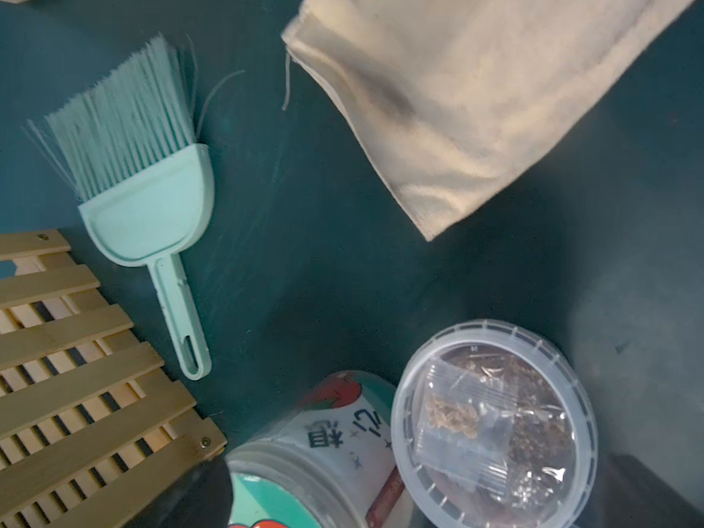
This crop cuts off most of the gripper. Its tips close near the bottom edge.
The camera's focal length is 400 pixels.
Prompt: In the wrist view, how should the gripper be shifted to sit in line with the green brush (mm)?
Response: Adjust 198mm left and 33mm up.

